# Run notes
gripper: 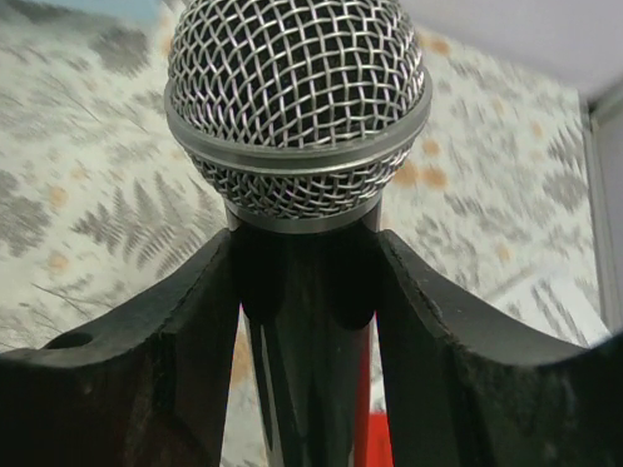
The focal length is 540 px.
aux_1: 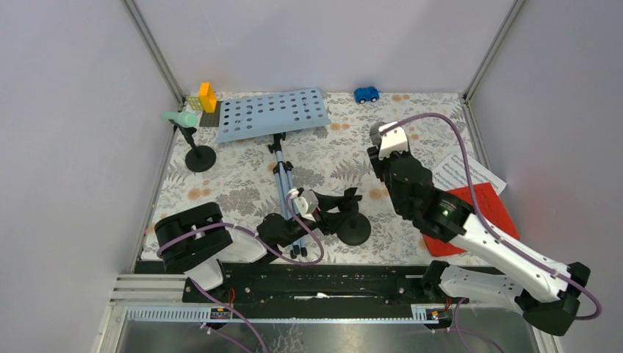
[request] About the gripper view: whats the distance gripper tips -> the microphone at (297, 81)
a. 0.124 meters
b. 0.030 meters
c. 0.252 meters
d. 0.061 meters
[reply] d
